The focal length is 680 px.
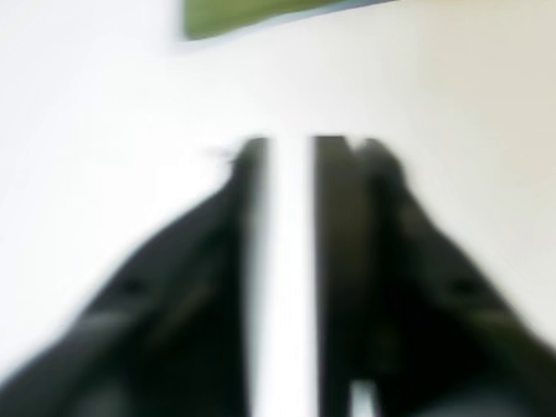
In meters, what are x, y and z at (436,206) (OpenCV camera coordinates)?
(0.045, 0.000, 0.188)

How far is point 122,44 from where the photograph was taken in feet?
0.80

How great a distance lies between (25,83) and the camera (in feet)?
0.82

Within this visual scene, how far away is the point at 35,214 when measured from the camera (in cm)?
23.1

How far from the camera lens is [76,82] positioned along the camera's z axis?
244mm

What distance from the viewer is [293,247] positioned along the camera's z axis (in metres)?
0.20

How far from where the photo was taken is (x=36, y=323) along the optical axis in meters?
0.22

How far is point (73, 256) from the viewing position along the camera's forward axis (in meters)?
0.22

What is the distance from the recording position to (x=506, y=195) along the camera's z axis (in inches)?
7.25

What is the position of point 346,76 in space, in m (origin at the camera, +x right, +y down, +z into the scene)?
(0.022, -0.041, 0.212)

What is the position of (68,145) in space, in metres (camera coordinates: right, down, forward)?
(-0.071, -0.021, 0.235)

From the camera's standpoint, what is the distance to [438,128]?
0.20 metres
